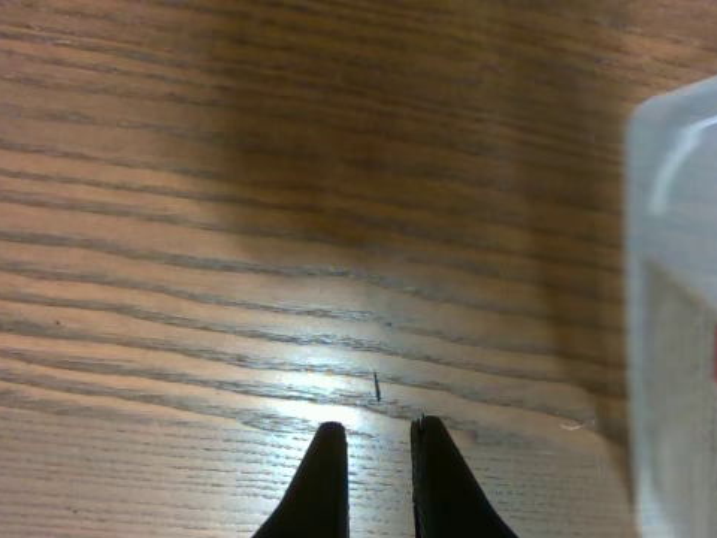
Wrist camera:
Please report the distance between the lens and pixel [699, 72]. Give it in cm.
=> 14.4 cm
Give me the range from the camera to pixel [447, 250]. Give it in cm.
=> 15.5 cm
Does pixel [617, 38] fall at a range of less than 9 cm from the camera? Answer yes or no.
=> no
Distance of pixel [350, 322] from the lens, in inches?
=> 6.3 in
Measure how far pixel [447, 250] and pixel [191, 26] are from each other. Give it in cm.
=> 9.9 cm
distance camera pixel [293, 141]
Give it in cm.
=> 14.8 cm
